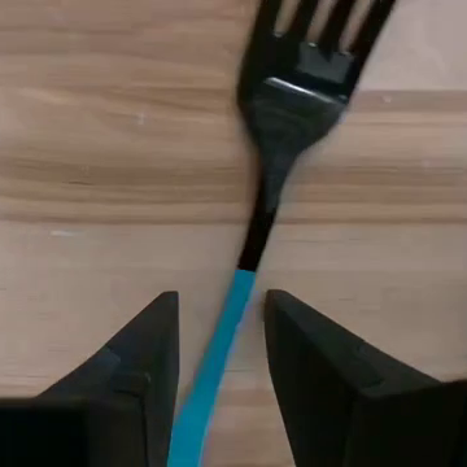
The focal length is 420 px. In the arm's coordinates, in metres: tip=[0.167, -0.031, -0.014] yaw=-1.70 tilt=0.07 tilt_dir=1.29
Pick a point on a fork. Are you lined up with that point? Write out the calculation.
Fork: at (300, 73)
Going straight down, the gripper lands at: (218, 297)
Gap right in the picture ≈ 0.017 m
Gap up in the picture ≈ 0.057 m
Picture right, in the arm's axes = (cos(yaw), sin(yaw)) = (cos(-1.70), sin(-1.70)) = (-0.129, -0.992)
Picture up, in the arm's axes = (-sin(yaw), cos(yaw)) = (0.992, -0.129)
Move = gap right × picture right + gap up × picture up = 0.017 × (-0.129, -0.992) + 0.057 × (0.992, -0.129) = (0.054, -0.024) m
New position = tip + move = (0.167, -0.031) + (0.054, -0.024) = (0.221, -0.055) m
Distance to move = √(0.054² + (-0.024)²) = 0.059 m
Lined up (within 0.02 m)? 0.059 ≥ 0.02, so no
